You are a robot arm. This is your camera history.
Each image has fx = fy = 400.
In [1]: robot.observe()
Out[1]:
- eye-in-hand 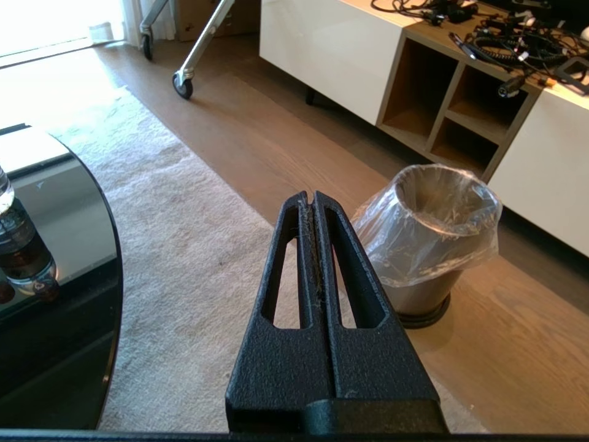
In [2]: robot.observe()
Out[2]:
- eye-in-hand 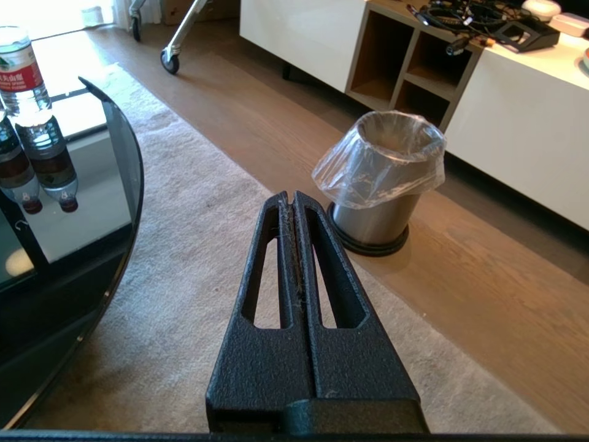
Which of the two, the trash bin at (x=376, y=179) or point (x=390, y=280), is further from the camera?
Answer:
Point (x=390, y=280)
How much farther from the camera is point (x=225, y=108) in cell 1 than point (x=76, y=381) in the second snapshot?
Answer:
0.75 m
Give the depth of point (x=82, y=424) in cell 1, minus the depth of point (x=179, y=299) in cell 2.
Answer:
-0.58 m
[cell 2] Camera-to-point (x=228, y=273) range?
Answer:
0.97 m
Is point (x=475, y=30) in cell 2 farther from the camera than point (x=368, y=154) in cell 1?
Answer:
Nope
